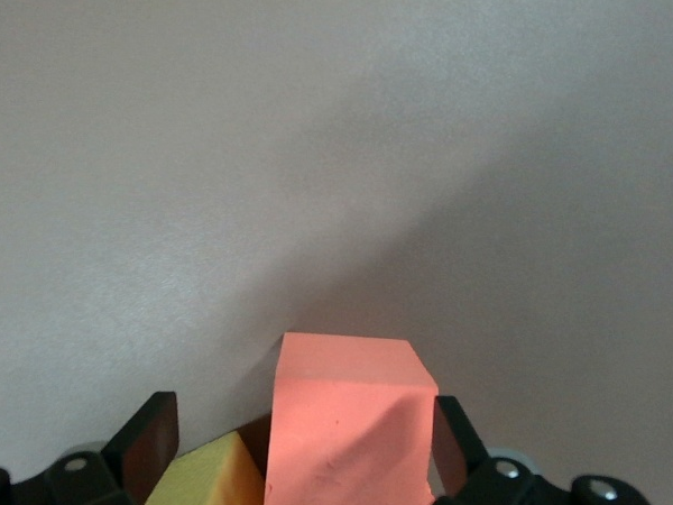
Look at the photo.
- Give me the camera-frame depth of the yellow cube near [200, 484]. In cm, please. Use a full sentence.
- The camera sees the yellow cube near [200, 484] at a depth of 18.5 cm.
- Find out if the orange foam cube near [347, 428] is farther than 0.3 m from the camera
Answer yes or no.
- no
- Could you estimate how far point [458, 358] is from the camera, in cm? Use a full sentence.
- The camera is separated from point [458, 358] by 22.4 cm.
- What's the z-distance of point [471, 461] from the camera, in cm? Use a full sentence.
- Seen from the camera, point [471, 461] lies at a depth of 11.4 cm.
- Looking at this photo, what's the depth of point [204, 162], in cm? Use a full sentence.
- Point [204, 162] has a depth from the camera of 20.8 cm.
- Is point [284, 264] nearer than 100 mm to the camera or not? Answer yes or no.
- no
